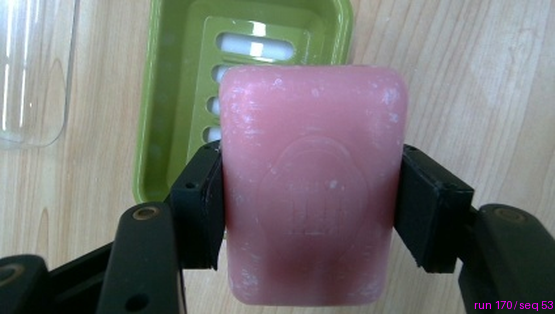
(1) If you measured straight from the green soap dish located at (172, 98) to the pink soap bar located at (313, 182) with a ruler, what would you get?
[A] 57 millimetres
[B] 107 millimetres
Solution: [B]
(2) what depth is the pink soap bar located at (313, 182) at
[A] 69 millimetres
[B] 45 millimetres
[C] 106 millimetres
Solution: [A]
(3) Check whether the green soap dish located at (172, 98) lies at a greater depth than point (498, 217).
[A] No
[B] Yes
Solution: [B]
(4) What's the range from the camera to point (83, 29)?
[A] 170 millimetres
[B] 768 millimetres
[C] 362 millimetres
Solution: [A]
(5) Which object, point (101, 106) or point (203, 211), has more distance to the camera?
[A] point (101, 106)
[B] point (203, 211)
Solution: [A]
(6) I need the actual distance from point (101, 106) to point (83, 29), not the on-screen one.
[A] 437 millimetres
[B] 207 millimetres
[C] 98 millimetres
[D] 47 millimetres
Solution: [D]
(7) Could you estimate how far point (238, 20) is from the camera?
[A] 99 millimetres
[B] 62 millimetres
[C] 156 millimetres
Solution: [C]
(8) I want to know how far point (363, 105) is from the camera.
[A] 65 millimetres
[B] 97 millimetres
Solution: [A]
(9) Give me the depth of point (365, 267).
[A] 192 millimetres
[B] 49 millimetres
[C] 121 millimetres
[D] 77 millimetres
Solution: [D]
